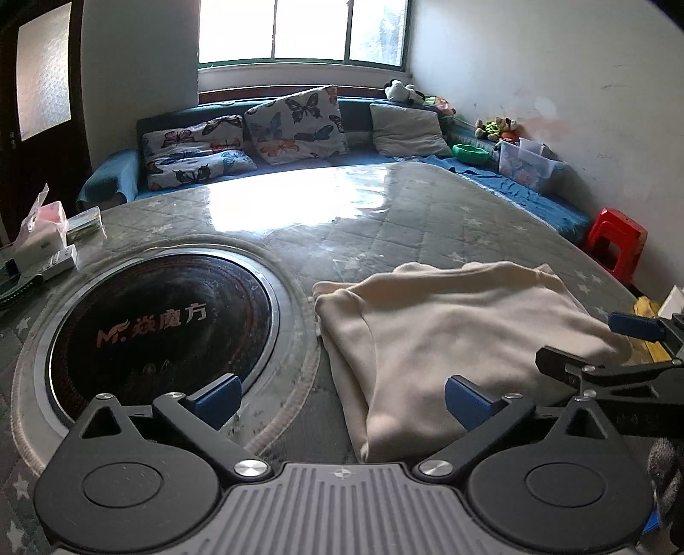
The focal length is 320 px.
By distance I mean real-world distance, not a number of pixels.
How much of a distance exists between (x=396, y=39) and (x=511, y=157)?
196.0cm

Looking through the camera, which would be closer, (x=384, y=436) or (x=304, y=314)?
(x=384, y=436)

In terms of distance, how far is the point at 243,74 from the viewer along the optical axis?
200.6 cm

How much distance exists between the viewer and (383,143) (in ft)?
6.71

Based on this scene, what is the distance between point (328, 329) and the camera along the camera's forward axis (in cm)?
22.7

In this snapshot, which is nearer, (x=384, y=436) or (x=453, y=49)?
(x=384, y=436)

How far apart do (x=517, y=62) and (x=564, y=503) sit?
268.2cm

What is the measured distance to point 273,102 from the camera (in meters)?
1.64

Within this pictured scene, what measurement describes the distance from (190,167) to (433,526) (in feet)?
5.74

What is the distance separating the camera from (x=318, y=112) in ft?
5.79

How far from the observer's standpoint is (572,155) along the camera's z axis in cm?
153.7

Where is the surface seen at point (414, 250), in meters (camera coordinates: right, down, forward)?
(0.082, -0.059, 0.364)

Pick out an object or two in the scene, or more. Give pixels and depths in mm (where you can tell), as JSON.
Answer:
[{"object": "cream garment", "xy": [453, 337], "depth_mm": 221}, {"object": "quilted table cover", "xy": [385, 222], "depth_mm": 416}, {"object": "red stool", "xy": [616, 243]}, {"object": "round black cooktop", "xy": [158, 329], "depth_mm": 245}]

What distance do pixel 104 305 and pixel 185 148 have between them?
163.2cm

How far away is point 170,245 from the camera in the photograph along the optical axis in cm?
34.7

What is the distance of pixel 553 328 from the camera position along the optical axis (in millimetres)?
237

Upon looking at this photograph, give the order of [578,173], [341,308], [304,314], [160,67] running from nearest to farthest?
[341,308] → [304,314] → [160,67] → [578,173]

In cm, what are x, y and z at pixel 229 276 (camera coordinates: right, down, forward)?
(-11.9, -2.5, 31.1)
